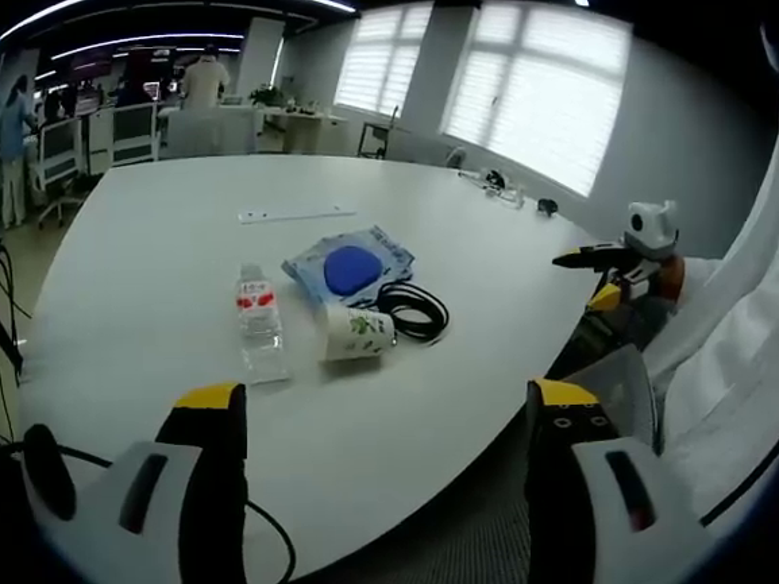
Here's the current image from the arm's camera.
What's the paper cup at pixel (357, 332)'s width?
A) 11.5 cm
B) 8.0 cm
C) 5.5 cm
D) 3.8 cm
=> C)
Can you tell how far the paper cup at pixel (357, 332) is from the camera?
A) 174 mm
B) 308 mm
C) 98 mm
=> B)
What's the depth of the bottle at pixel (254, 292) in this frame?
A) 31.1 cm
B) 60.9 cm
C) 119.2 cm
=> A)
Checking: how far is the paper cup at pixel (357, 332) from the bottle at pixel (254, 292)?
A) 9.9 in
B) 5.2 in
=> B)
